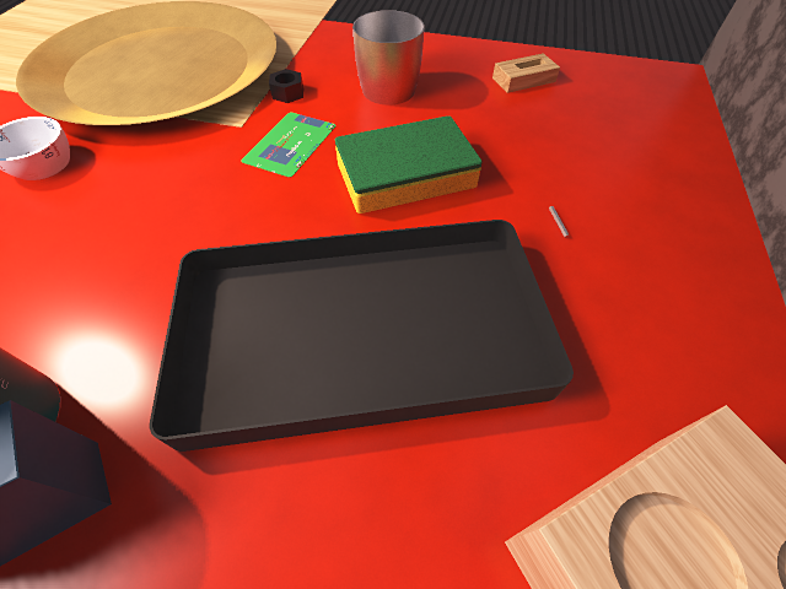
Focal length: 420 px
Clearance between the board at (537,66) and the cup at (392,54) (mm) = 86
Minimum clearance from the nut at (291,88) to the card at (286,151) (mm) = 18
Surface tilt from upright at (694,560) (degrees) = 90
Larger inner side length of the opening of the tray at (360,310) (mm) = 233
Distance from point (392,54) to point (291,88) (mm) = 111
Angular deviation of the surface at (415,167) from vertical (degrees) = 90
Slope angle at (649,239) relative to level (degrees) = 0
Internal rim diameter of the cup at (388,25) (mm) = 66
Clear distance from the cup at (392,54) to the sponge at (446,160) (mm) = 69
